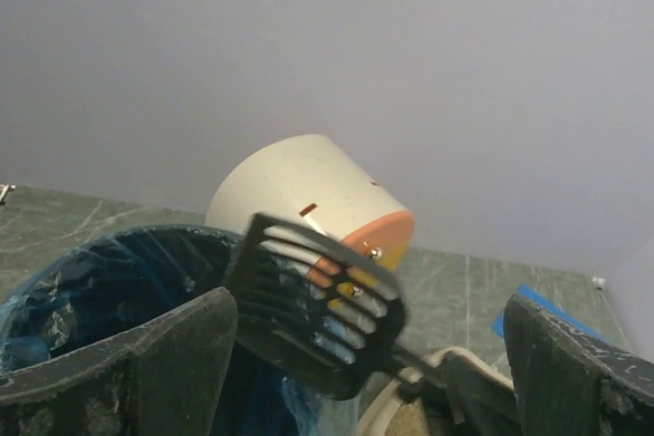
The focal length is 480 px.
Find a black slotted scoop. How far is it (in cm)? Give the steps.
Position in the image: (318, 299)
Opposite edges: (235, 263), (441, 381)
Span in pixels = √((441 − 235)² + (381 − 263)²) = 237 px
True span ≈ 14.9 cm
Distance from the camera = focal length × true span / span in pixels = 480 × 14.9 / 237 = 30.2 cm
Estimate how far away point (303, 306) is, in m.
0.323
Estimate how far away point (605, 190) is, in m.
0.902
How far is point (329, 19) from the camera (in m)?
0.600
